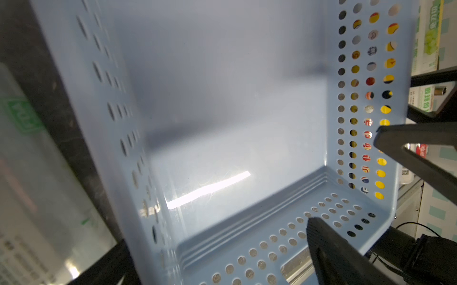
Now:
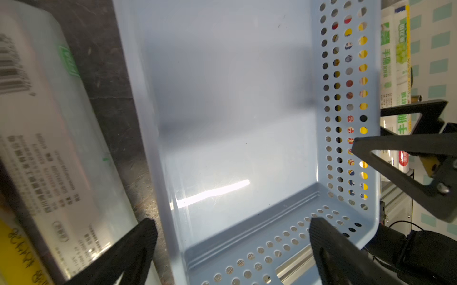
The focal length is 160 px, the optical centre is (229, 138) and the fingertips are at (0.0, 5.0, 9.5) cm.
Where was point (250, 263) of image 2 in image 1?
[252, 260]
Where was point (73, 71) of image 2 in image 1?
[29, 126]
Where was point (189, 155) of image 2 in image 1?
[180, 153]
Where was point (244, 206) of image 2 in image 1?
[244, 199]
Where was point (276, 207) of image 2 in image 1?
[279, 196]
